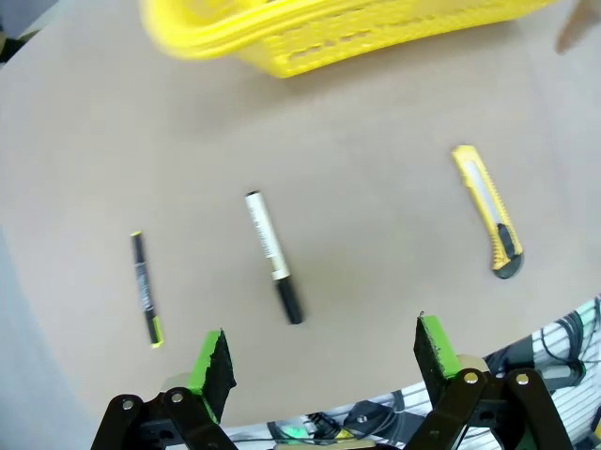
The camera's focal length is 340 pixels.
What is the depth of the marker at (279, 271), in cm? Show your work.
Physical size ≈ 13.7 cm
Edges: (251, 193), (298, 323)
Size in pixels = √((298 − 251)² + (323 − 193)²) = 138 px
Depth = focal length × physical size / size in pixels = 340 × 13.7 / 138 = 33.8 cm
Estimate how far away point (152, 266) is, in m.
0.347
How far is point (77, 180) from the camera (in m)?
0.343
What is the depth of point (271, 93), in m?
0.309
